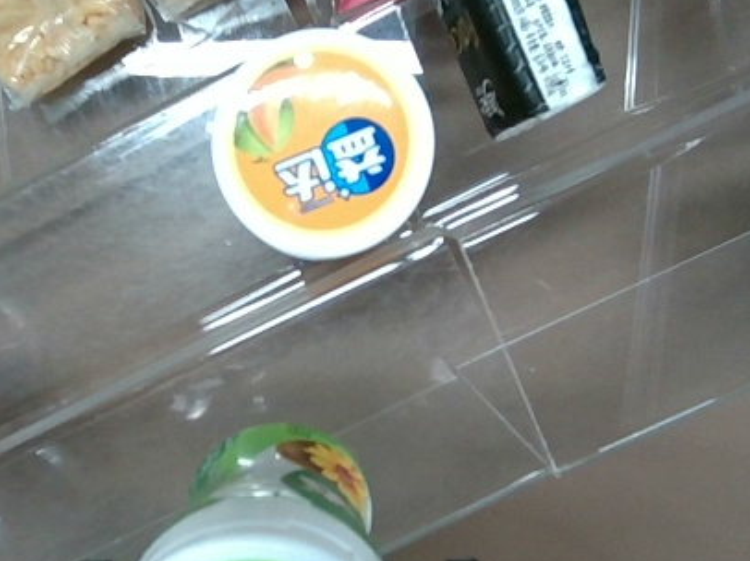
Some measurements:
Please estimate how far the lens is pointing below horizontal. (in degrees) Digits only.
85
